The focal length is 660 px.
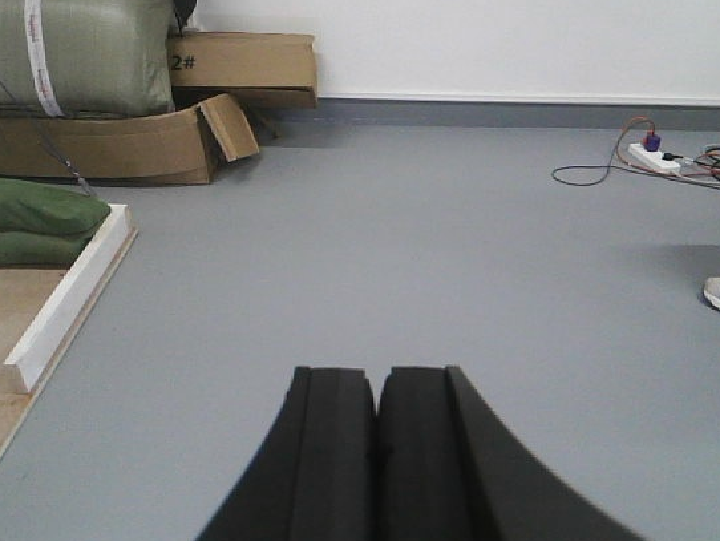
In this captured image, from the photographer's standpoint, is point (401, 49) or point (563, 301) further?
point (401, 49)

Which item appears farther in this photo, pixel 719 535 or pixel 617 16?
pixel 617 16

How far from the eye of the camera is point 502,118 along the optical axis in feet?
8.613

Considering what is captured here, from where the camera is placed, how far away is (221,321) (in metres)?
1.607

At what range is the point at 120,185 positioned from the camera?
7.196ft

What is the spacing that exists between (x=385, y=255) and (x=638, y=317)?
0.673 meters

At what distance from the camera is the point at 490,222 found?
6.594 feet

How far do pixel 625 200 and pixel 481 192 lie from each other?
0.467m

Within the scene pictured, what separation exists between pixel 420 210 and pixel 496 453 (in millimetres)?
1982

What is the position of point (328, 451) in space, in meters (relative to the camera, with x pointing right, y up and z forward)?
(-0.005, -0.030, 0.111)

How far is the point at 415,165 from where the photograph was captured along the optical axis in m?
2.347

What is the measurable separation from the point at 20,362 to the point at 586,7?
7.021ft

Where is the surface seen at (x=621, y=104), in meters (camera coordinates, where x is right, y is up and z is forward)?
(1.033, 0.659, 2.567)

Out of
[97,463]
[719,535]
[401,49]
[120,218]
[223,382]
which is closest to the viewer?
[719,535]

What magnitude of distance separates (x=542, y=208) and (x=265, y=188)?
91.1 centimetres

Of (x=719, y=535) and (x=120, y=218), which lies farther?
(x=120, y=218)

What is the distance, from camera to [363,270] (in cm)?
178.7

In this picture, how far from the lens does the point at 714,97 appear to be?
8.338ft

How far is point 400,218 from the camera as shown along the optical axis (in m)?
2.029

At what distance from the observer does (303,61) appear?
7.374 feet

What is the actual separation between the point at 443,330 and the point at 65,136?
52.52 inches

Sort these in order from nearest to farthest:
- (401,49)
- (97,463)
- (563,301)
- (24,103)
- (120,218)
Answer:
1. (97,463)
2. (563,301)
3. (120,218)
4. (24,103)
5. (401,49)

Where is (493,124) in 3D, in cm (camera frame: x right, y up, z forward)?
(54.3, 59.6, 264.2)
